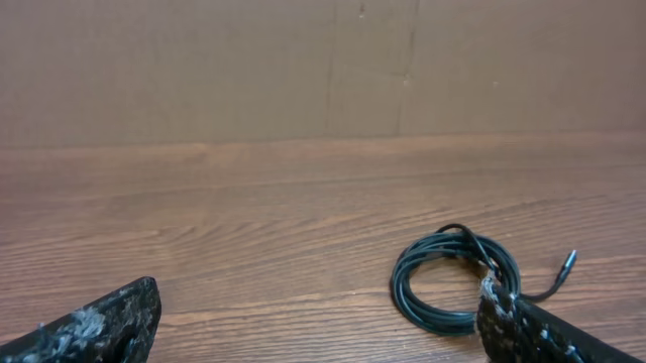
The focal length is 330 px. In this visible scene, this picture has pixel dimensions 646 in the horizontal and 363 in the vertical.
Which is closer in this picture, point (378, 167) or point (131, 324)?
point (131, 324)

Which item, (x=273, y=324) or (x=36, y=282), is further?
(x=36, y=282)

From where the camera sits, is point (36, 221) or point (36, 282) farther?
point (36, 221)

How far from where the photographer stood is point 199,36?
1.680 feet

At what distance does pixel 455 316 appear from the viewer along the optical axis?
26.6cm

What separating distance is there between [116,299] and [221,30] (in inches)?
20.66

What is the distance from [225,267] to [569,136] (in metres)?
0.764

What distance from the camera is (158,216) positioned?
401 millimetres

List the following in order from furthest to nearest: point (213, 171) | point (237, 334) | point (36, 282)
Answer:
point (213, 171) > point (36, 282) > point (237, 334)

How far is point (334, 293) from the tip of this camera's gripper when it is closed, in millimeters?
227

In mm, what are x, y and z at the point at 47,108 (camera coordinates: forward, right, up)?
(520, -443, 118)

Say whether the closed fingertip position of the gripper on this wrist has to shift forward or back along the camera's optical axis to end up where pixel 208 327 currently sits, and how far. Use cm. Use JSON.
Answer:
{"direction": "forward", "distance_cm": 17.8}

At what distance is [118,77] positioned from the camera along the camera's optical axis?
0.517m

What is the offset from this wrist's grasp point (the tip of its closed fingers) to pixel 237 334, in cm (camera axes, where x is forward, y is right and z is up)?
(17.4, -7.0, -9.2)

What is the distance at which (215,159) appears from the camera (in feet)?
1.771

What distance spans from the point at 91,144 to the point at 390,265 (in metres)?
0.539

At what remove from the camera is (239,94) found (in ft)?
1.859

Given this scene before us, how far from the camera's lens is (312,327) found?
27.8 cm

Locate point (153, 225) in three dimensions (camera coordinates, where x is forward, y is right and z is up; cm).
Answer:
(38.5, -20.1, -5.1)

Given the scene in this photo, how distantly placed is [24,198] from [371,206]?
45.4 centimetres

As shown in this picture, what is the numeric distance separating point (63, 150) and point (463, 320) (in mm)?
640

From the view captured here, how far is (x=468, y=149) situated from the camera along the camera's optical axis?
619 millimetres

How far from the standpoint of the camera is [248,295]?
0.995ft

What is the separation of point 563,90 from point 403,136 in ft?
1.209

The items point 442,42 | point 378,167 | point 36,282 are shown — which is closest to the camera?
point 36,282

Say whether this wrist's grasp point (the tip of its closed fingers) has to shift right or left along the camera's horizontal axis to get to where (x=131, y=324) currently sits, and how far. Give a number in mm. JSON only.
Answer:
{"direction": "left", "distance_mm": 48}

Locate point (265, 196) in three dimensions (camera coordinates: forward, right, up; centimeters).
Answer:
(45.2, -8.0, -1.9)
